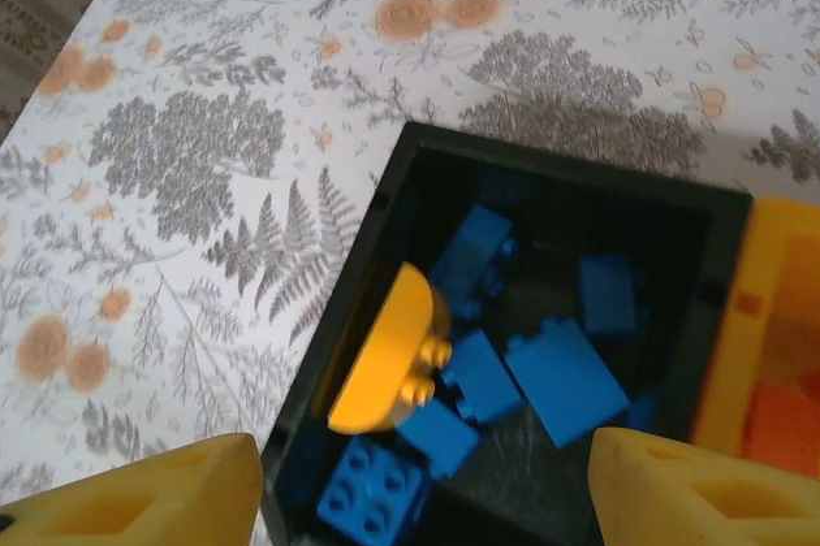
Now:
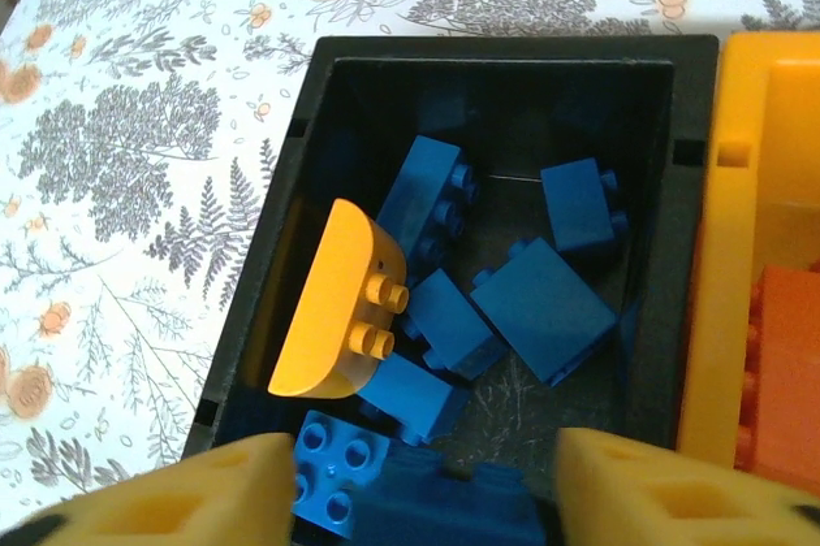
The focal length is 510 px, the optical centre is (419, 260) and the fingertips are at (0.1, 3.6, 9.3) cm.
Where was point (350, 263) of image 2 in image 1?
[410, 326]
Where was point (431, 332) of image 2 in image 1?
[467, 386]
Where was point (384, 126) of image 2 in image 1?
[447, 192]
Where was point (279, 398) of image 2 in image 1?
[337, 433]
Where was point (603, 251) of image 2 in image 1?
[624, 338]
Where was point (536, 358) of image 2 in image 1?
[553, 424]
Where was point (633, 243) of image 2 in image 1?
[650, 332]
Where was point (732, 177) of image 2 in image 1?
[745, 321]
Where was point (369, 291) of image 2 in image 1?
[423, 353]
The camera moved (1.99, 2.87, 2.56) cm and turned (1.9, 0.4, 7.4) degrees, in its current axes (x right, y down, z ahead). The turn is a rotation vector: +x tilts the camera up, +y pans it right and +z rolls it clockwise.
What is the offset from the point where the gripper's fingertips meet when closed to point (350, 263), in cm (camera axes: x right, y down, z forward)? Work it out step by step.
Match in image 1: (410, 326)
Lens distortion: small
With the camera's turn undone = (410, 326) rotated by (-1.9, -0.4, -7.4) degrees = (416, 344)
Disparity in y = 344 - 263 = 81 px
Pixels from centre = 344 - 260 = 84 px
Depth = (focal length * move down - pixels from centre * move ahead) / disparity = (510 * 2.87 - 84 * 2.56) / 81 = (1463.7 - 215.04) / 81 = 1248.66 / 81 = 15.4 cm
Right of the camera = (x - centre x) * depth / focal length = (350 - 419) * 15.4 / 510 = -2.1 cm
Down from the camera = (y - centre y) * depth / focal length = (263 - 260) * 15.4 / 510 = 0.1 cm
Offset = (right, down, depth) - fingertips = (-2.1, 0.1, 15.4) - (0.1, 3.6, 9.3) = (-2.2, -3.5, 6.1) cm
Between the fingers? no
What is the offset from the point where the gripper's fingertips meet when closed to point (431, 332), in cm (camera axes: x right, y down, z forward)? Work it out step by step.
Match in image 1: (467, 386)
Lens distortion: small
With the camera's turn undone = (467, 386) rotated by (-1.9, -0.4, -7.4) degrees = (481, 397)
Disparity in y = 397 - 332 = 65 px
Pixels from centre = 397 - 260 = 137 px
Depth = (focal length * move down - pixels from centre * move ahead) / disparity = (510 * 2.87 - 137 * 2.56) / 65 = (1463.7 - 350.72) / 65 = 1112.98 / 65 = 17.1 cm
Right of the camera = (x - centre x) * depth / focal length = (431 - 419) * 17.1 / 510 = 0.4 cm
Down from the camera = (y - centre y) * depth / focal length = (332 - 260) * 17.1 / 510 = 2.4 cm
Offset = (right, down, depth) - fingertips = (0.4, 2.4, 17.1) - (0.1, 3.6, 9.3) = (0.3, -1.2, 7.8) cm
Between the fingers? no
